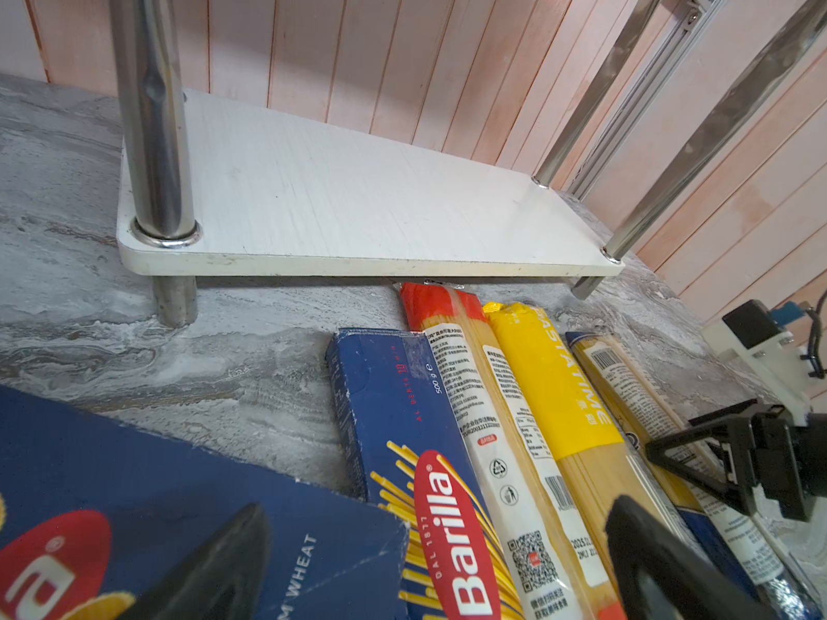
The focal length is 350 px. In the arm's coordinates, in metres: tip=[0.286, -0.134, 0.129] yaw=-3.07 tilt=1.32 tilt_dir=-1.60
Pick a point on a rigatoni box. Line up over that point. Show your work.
Rigatoni box: pixel (166, 510)
Going straight down, the gripper lands at: (385, 572)
Error right in the picture ~ -0.075 m
Error up in the picture ~ 0.009 m
Picture right, in the arm's axes = (cos(yaw), sin(yaw)) = (cos(-3.07), sin(-3.07)) = (-0.997, -0.072)
Picture up, in the arm's axes = (-sin(yaw), cos(yaw)) = (0.072, -0.997)
Move = error right * picture right + error up * picture up = -0.075 * (-0.997, -0.072) + 0.009 * (0.072, -0.997) = (0.075, -0.004) m
New position = tip + move = (0.286, -0.134) + (0.075, -0.004) = (0.361, -0.138) m
Distance to move = sqrt(0.075**2 + (-0.004)**2) = 0.075 m
Already lined up (within 0.02 m)? 0.075 >= 0.02, so no
